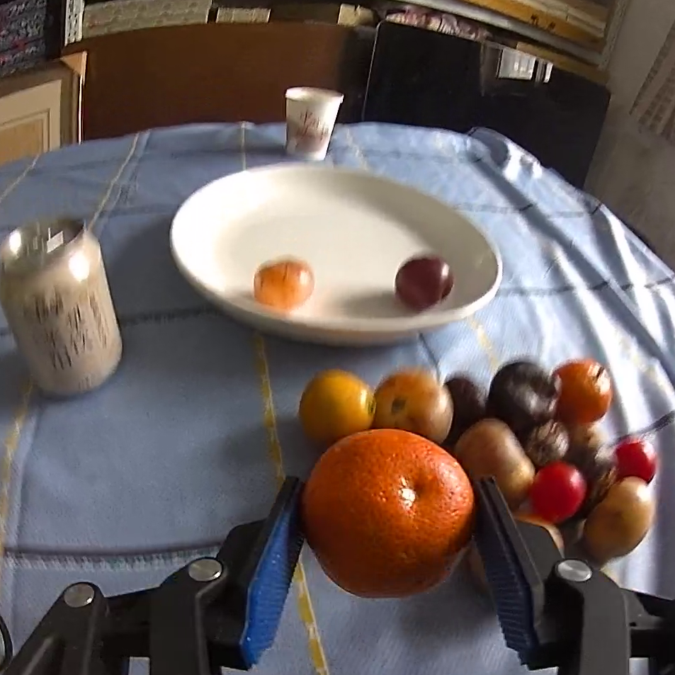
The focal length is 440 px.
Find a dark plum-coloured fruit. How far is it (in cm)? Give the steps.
Location: (425, 281)
Endpoints: (398, 298), (448, 265)
Size in pixels = √((448 - 398)² + (298 - 265)²) = 60 px
Physical size ≈ 4.1 cm
Depth = focal length · physical size / size in pixels = 440 · 4.1 / 60 = 30.1 cm
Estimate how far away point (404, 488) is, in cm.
10.5
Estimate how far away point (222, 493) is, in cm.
19.7
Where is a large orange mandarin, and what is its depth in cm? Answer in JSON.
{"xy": [389, 509], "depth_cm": 10.2}
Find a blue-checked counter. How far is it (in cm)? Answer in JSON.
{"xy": [126, 452], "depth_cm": 19.7}
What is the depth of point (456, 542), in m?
0.104
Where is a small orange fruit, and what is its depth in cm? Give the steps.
Location: (283, 281)
Endpoints: (252, 285), (314, 285)
Size in pixels = 314 - 252 = 62 px
Physical size ≈ 3.9 cm
Depth = focal length · physical size / size in pixels = 440 · 3.9 / 62 = 27.7 cm
